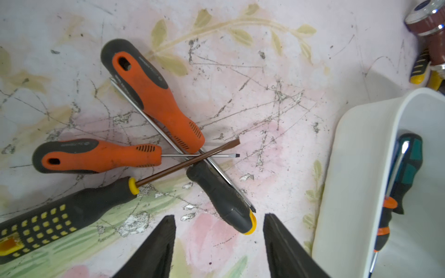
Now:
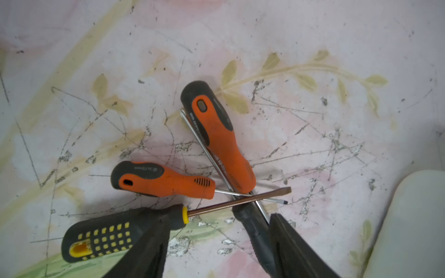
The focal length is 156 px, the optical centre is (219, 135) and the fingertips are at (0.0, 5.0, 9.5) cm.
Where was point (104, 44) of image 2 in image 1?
out of view
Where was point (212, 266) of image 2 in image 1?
[178, 235]
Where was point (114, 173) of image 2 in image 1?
[35, 155]
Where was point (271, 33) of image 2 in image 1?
out of view
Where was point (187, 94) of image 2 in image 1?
[105, 53]
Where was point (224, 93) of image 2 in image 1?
[157, 56]
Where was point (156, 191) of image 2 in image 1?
[91, 165]
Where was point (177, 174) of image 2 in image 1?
[116, 145]
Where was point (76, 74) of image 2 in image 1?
out of view
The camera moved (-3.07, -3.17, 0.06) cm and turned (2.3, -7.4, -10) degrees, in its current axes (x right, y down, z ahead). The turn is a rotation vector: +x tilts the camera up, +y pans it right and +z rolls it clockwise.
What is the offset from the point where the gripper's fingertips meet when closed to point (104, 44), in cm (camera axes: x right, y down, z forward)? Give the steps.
In image 1: out of view, so can't triangulate
Estimated depth ≈ 13.5 cm
Right of the camera ≈ -10.0 cm
Down from the camera ≈ -7.4 cm
From the fingertips = (right, down, depth) - fingertips = (-10.0, -7.4, 13.5) - (0.0, 5.0, 9.5) = (-10.0, -12.4, 4.0) cm
Would the fingertips close on that exact spot? no
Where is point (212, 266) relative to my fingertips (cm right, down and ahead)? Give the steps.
In image 1: (178, 235)
Lens distortion: small
With the camera's turn undone = (178, 235) rotated by (-2.3, 7.4, 10) degrees = (181, 234)
Disparity in y = 234 - 266 = -32 px
Pixels from centre = 234 - 135 = 99 px
Depth = (focal length × move down - pixels from centre × move ahead) / disparity = (156 × (-3.17) - 99 × 0.06) / (-32) = (-494.52 - 5.94) / (-32) = -500.46 / (-32) = 15.6 cm
Right of the camera ≈ -0.7 cm
Down from the camera ≈ 12.3 cm
From the fingertips = (right, down, depth) - fingertips = (-0.7, 12.3, 15.6) - (0.0, 5.0, 9.5) = (-0.7, 7.3, 6.1) cm
Would the fingertips close on that exact spot? no
